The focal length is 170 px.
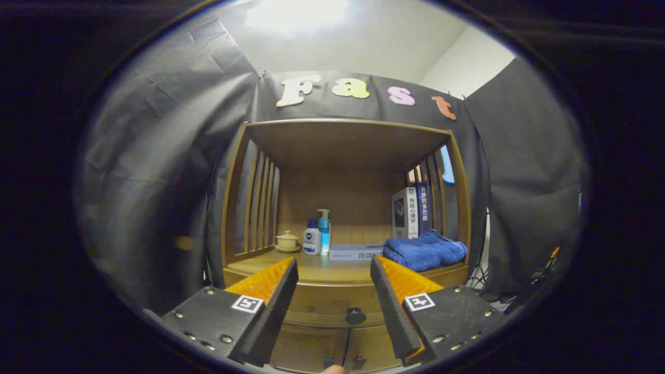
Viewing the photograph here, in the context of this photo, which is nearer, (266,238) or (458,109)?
(266,238)

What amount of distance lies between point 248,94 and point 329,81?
0.557 m

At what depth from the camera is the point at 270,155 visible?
54.2cm

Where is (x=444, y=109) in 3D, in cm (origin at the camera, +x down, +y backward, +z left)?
(-75.4, -98.1, -83.5)

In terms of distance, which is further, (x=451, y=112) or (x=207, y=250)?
(x=451, y=112)

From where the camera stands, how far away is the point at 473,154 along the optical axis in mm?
872

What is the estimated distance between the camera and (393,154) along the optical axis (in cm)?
53.2

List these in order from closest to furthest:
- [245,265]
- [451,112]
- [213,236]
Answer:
1. [245,265]
2. [213,236]
3. [451,112]

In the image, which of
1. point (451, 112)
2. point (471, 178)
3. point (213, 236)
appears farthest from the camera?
point (451, 112)

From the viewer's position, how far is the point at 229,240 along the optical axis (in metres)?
0.299

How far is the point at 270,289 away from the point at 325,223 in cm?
48.2

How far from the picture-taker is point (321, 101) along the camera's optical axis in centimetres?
87.2

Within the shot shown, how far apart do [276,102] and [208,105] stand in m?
0.442

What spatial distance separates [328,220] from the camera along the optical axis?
0.571 metres

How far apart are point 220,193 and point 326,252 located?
541mm

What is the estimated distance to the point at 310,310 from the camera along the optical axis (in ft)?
0.790

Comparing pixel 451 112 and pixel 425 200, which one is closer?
pixel 425 200

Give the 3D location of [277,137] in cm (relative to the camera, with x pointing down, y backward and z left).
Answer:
(-17.9, -43.1, 16.8)

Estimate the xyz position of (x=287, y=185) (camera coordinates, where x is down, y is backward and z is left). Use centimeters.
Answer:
(-4.0, -67.4, 20.7)

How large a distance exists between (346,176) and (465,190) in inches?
18.08

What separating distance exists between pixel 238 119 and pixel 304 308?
964 millimetres

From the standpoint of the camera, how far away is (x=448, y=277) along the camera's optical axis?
0.836ft

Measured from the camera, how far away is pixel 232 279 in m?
0.247
